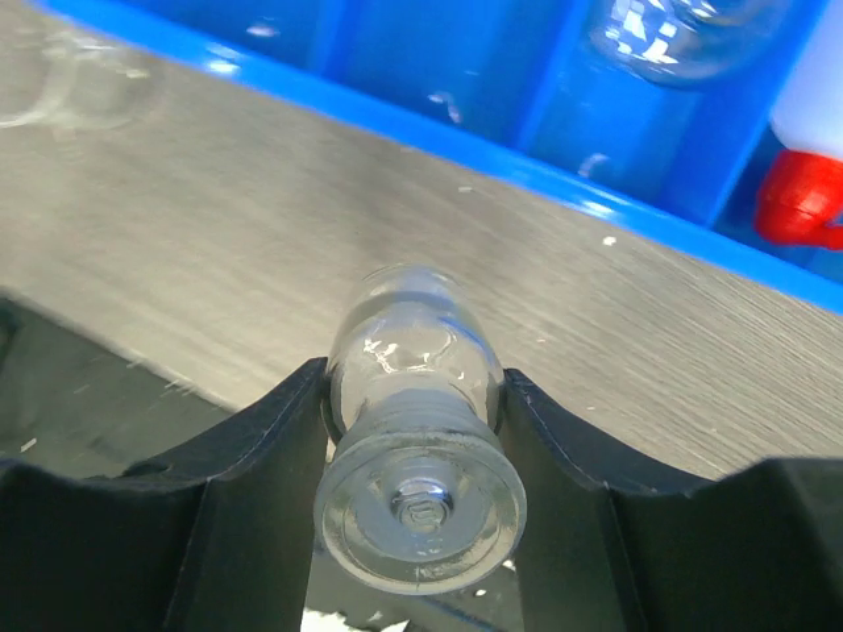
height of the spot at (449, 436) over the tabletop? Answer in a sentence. Measured up from the tabletop, the spot at (449, 436) is at 19 cm.
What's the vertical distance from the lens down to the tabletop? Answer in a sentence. The lens's height over the tabletop is 27 cm.
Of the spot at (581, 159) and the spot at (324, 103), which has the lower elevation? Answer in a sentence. The one that's lower is the spot at (581, 159).
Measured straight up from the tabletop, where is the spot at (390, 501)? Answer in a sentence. Measured up from the tabletop, the spot at (390, 501) is at 19 cm.
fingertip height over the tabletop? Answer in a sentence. To bring its tips level with the tabletop, the hand must descend 13 cm.
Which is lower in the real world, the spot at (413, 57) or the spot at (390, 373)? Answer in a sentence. Of the spot at (413, 57) and the spot at (390, 373), the spot at (413, 57) is lower.
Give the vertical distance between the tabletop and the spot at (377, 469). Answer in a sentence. Relative to the tabletop, the height of the spot at (377, 469) is 19 cm.
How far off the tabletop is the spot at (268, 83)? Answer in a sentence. Relative to the tabletop, the height of the spot at (268, 83) is 9 cm.
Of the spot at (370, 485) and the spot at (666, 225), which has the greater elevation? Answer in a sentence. Of the spot at (370, 485) and the spot at (666, 225), the spot at (370, 485) is higher.
